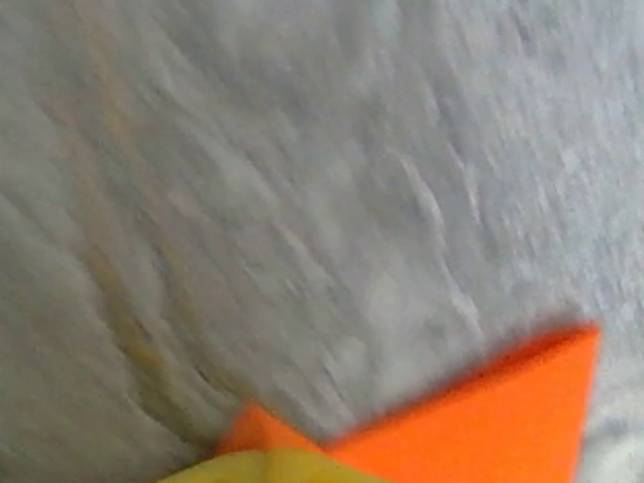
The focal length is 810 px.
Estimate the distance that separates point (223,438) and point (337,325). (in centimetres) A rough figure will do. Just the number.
2

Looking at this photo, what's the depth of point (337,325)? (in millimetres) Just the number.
98

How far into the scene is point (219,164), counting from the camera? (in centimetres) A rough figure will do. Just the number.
8

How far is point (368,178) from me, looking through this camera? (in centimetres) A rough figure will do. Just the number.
9

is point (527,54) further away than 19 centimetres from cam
Nope.

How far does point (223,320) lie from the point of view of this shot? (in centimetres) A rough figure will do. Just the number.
9

